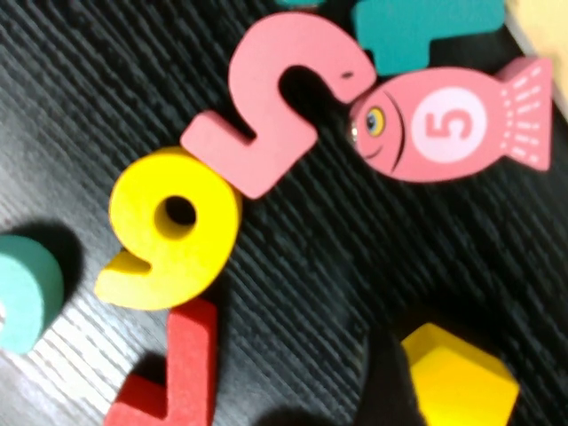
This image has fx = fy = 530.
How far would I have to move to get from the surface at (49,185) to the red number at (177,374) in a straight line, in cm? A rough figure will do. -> 5 cm
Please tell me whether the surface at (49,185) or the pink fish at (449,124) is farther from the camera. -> The surface at (49,185)
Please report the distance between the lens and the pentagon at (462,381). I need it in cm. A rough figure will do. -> 12 cm
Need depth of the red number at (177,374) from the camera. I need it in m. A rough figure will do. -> 0.13 m
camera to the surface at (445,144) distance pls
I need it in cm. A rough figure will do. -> 11 cm
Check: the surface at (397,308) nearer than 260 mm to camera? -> Yes
